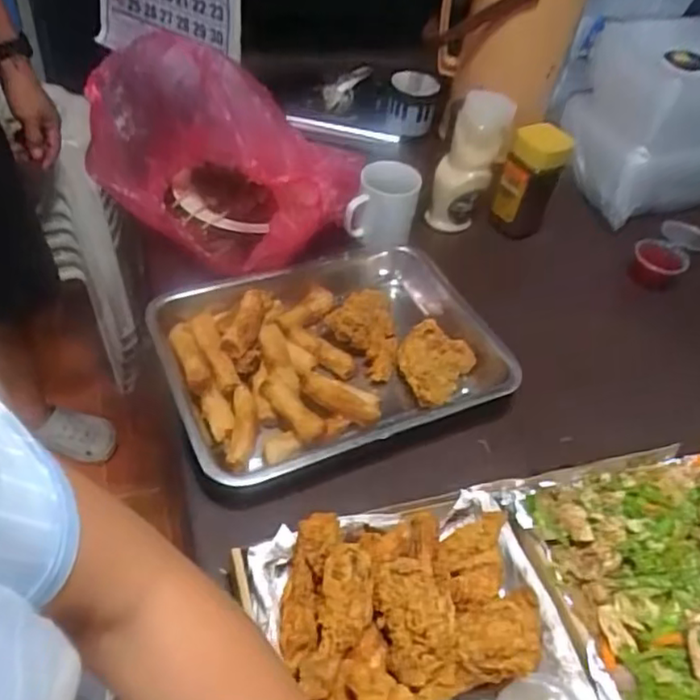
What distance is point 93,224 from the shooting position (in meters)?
1.26

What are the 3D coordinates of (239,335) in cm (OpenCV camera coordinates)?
(-11.6, -1.5, 66.4)

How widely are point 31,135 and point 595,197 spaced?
86.8 centimetres

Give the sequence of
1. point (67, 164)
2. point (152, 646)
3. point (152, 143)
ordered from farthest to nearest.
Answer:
point (67, 164)
point (152, 143)
point (152, 646)

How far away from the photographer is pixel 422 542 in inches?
20.94

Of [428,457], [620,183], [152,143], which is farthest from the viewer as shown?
[428,457]

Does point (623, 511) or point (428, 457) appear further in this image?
point (428, 457)

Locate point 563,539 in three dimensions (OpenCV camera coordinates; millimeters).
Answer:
(182, 162, 554)

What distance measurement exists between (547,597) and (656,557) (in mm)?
91

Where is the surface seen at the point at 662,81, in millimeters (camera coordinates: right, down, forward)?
(404, -348, 860)

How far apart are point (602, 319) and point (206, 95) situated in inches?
31.00

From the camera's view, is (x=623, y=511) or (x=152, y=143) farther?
(x=152, y=143)

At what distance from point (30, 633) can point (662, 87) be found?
935 millimetres

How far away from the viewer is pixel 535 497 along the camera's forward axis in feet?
1.96

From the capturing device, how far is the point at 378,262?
2.716ft

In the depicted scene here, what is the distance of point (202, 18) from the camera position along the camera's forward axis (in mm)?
1020

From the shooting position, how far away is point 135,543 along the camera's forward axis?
29.2 cm

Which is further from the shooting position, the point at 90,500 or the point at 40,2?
the point at 40,2

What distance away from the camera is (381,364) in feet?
2.37

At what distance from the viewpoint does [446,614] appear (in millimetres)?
473

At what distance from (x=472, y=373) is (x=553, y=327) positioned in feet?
1.62

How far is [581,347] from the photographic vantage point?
1.23 metres

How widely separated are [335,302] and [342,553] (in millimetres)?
363
